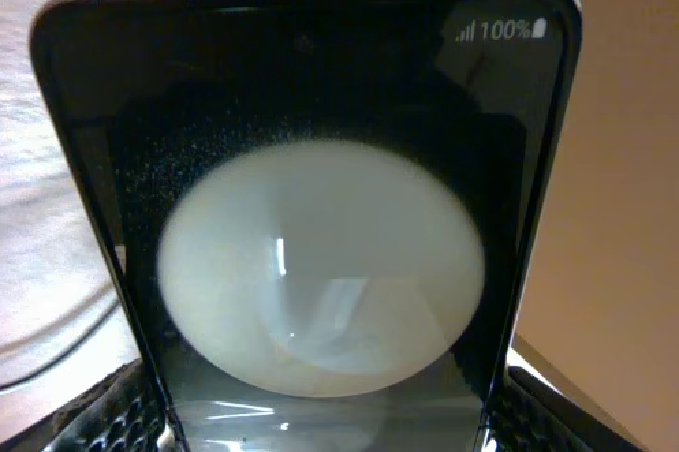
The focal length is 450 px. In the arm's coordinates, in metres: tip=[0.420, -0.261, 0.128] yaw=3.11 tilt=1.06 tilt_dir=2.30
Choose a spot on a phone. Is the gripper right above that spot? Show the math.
Phone: pixel (309, 129)
Spot straight below the gripper: (331, 387)
Error right in the picture ≈ 0.022 m (as if seen from straight overhead; perspective puts the point's pixel left of the landing spot)
Error up in the picture ≈ 0.049 m
Picture right, in the arm's axes = (cos(yaw), sin(yaw)) = (cos(3.11), sin(3.11)) = (-1.000, 0.032)
Picture up, in the arm's axes = (-sin(yaw), cos(yaw)) = (-0.032, -1.000)
Move = error right × picture right + error up × picture up = 0.022 × (-1.000, 0.032) + 0.049 × (-0.032, -1.000) = (-0.024, -0.048) m
Goal = tip + move = (0.420, -0.261) + (-0.024, -0.048) = (0.396, -0.309) m
Distance to move = √((-0.024)² + (-0.048)²) = 0.054 m
Lined up (within 0.02 m)? 0.054 ≥ 0.02, so no
